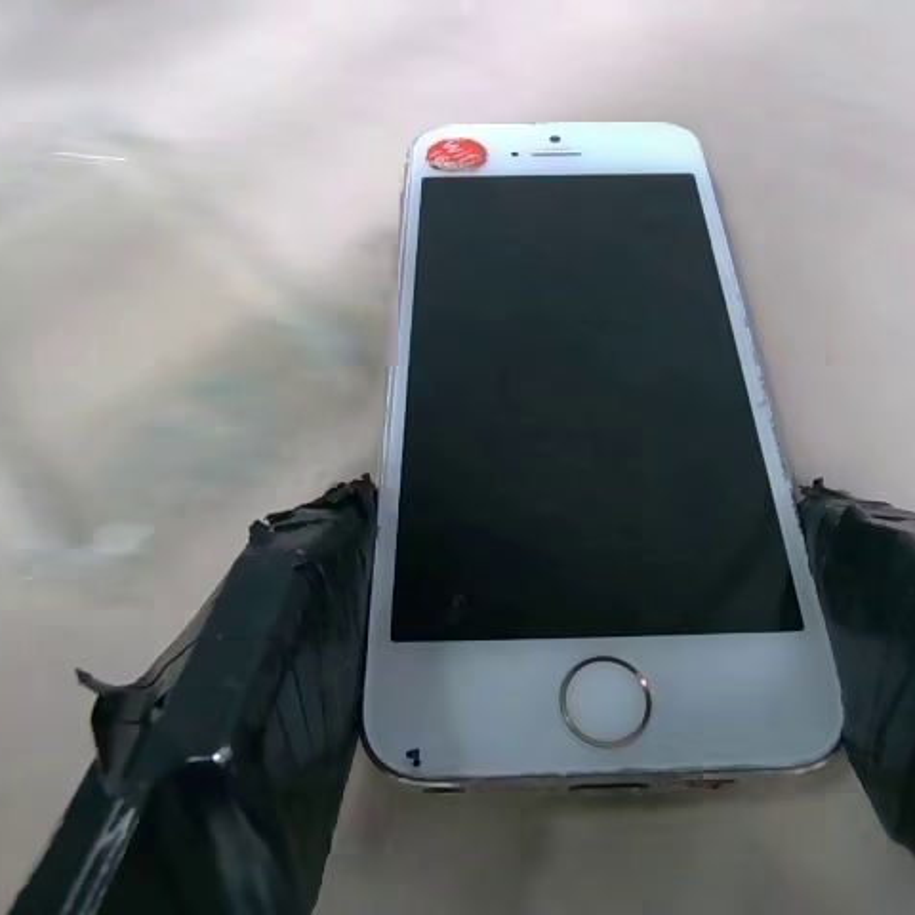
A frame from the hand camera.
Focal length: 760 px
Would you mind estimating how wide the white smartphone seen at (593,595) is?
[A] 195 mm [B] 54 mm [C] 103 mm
[B]
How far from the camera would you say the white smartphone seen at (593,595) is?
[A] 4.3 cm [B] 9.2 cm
[B]
